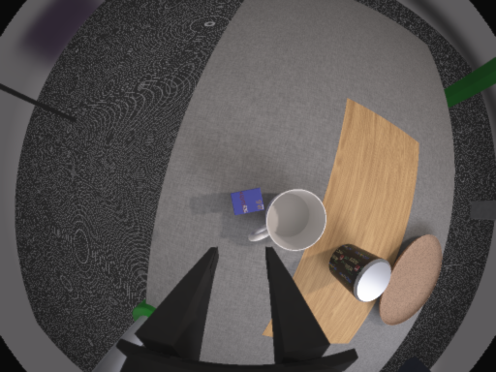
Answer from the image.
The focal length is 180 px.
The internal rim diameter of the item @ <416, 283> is 10.0 inches.
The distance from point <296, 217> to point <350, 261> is 4.8 inches.
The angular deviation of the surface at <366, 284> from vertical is 90 degrees.
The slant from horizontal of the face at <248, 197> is 0 degrees.
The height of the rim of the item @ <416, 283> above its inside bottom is 1.0 inches.
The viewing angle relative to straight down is 4 degrees.
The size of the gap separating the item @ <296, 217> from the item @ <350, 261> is 3.0 inches.
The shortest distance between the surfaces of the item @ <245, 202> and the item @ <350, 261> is 6.6 inches.
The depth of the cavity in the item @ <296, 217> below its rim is 2.7 inches.
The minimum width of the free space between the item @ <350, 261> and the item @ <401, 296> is 3.4 inches.
